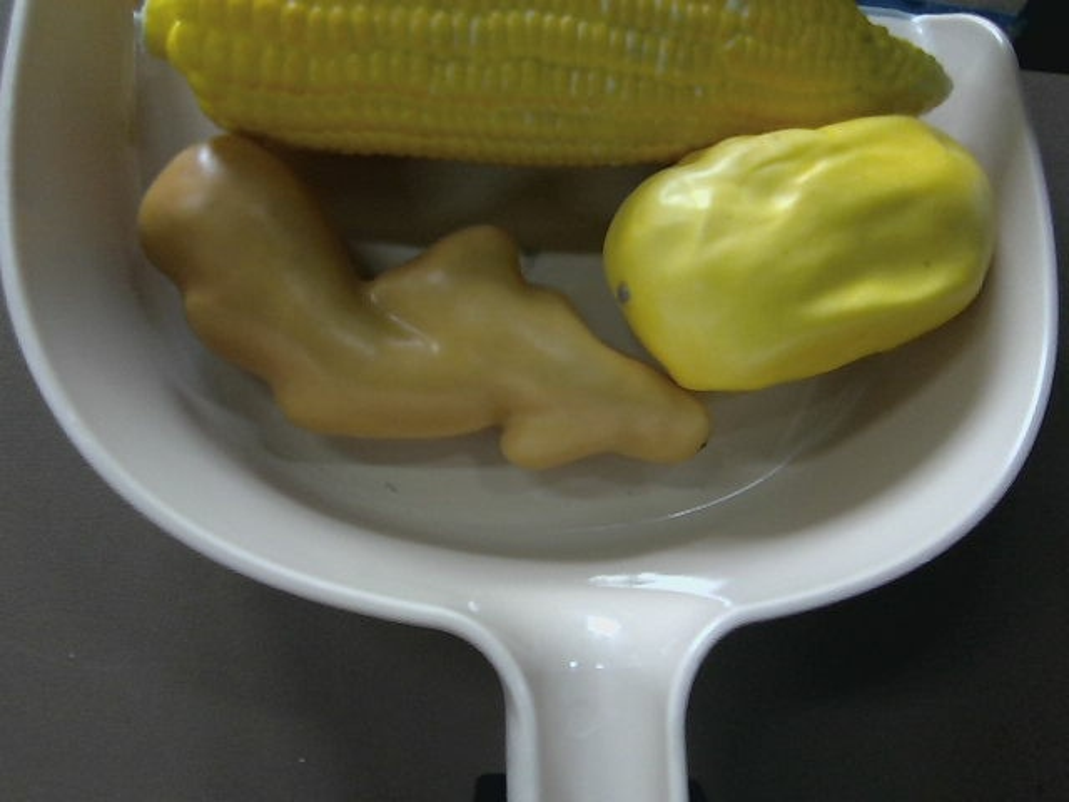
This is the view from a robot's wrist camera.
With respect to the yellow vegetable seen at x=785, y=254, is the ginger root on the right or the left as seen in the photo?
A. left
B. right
A
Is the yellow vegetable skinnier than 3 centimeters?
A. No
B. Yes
A
